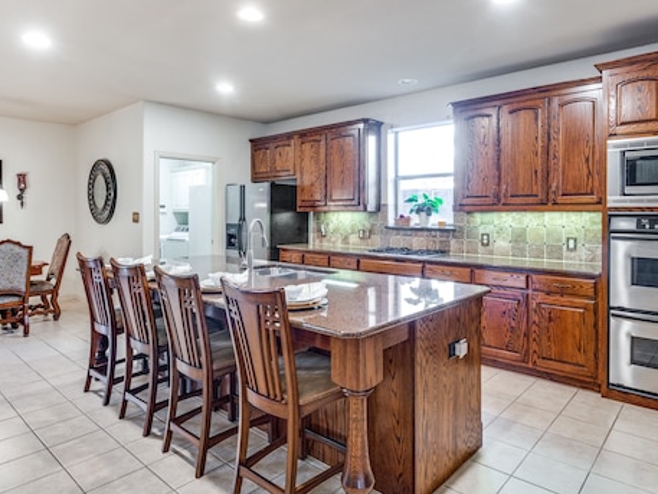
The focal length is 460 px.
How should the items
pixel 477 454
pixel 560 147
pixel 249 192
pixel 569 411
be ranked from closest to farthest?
1. pixel 477 454
2. pixel 569 411
3. pixel 560 147
4. pixel 249 192

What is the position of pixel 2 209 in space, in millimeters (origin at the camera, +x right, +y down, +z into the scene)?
(-4451, -522, 6369)

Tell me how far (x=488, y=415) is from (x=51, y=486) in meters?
2.50

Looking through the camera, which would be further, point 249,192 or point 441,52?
point 249,192

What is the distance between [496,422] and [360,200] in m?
2.84

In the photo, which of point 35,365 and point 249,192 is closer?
point 35,365

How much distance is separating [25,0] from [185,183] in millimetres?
5542

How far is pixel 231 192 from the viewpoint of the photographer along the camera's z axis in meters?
6.08

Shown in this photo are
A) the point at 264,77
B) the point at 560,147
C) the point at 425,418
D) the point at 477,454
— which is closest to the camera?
the point at 425,418

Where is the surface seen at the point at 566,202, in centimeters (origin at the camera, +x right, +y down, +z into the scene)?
(193, -37, 367)

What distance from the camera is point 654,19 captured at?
3031 mm

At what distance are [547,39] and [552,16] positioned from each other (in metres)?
0.43

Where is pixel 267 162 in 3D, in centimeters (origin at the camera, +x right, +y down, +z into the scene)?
(-84, -117, 627)

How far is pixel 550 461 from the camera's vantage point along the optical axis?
8.14 feet

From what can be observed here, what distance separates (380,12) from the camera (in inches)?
117

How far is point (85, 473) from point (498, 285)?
307 centimetres

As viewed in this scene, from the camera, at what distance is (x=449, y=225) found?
4797 millimetres

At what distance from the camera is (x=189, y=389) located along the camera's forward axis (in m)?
3.41

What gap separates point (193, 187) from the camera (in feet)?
22.1

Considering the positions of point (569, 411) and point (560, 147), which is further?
point (560, 147)

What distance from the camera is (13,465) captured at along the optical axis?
2527 millimetres

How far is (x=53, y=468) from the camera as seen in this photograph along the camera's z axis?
2.49 metres

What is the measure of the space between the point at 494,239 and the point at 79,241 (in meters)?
5.90
